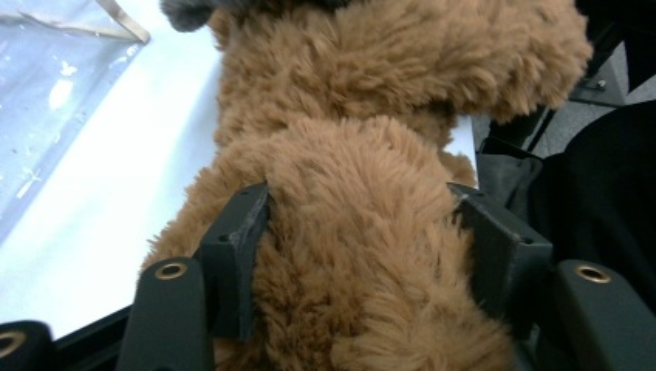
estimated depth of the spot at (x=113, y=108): 25 cm
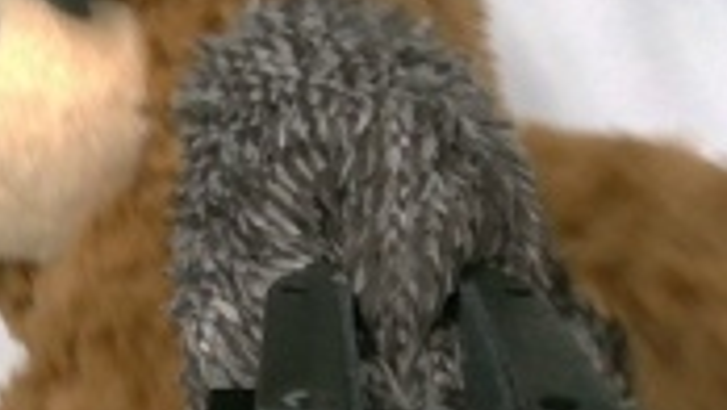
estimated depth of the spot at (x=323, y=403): 7 cm
